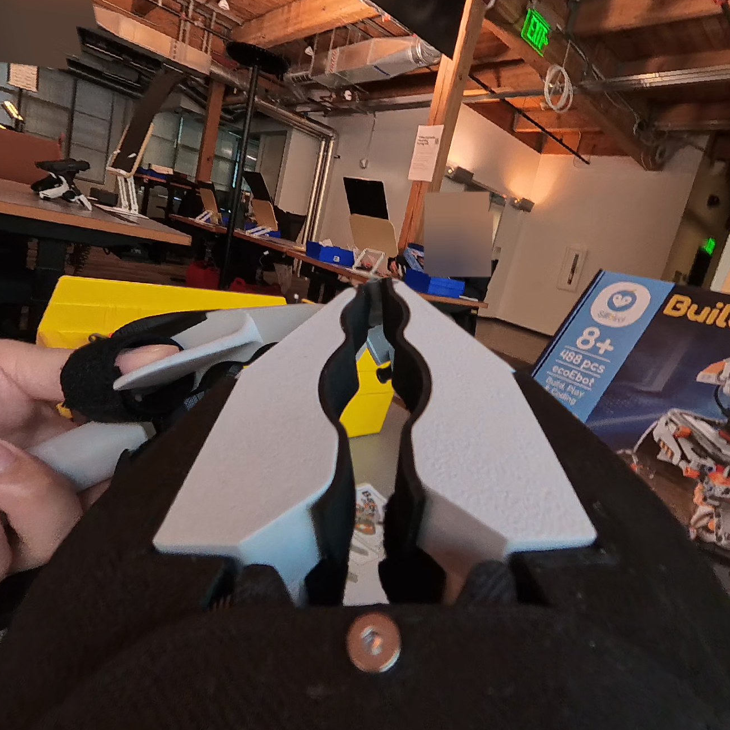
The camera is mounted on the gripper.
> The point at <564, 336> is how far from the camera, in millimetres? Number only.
385
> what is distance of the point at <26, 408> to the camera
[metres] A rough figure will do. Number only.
0.17
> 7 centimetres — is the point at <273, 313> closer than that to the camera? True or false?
false
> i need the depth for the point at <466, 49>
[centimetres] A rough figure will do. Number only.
326
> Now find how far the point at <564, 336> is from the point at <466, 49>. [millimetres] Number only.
3799
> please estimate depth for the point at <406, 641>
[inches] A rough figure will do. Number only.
2
